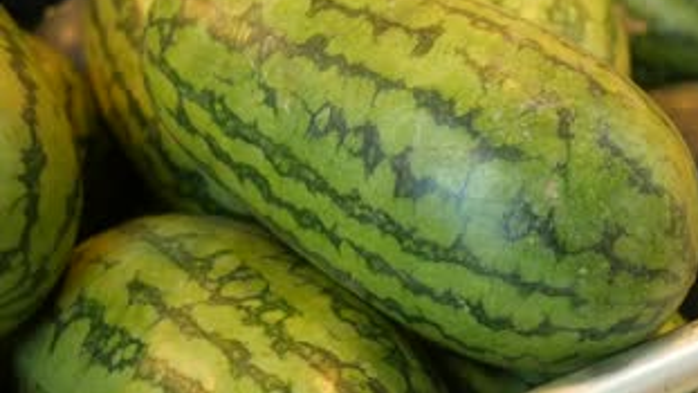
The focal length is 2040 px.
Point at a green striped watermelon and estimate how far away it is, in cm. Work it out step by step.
Position in the image: (432, 153)
Edges: (158, 1), (683, 293)
Span in the image = sqrt((683 - 158)^2 + (293 - 1)^2) = 601 px
Real span: about 36.3 cm
Depth = focal length * real span / span in the image = 2040 * 36.3 / 601 = 123.2 cm
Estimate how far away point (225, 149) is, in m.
1.289
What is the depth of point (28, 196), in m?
1.260
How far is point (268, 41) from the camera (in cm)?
126.8
